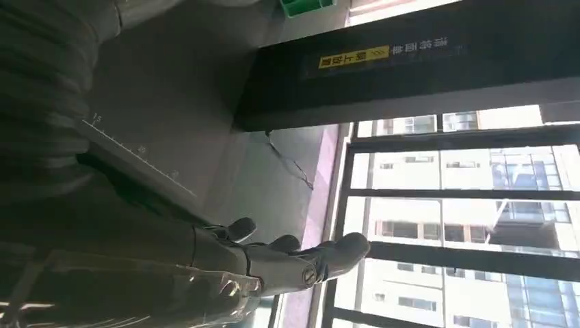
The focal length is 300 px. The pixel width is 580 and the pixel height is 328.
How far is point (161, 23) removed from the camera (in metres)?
0.323

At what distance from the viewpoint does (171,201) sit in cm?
35.1

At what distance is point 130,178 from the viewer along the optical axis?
0.299 metres

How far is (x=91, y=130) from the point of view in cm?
26.0
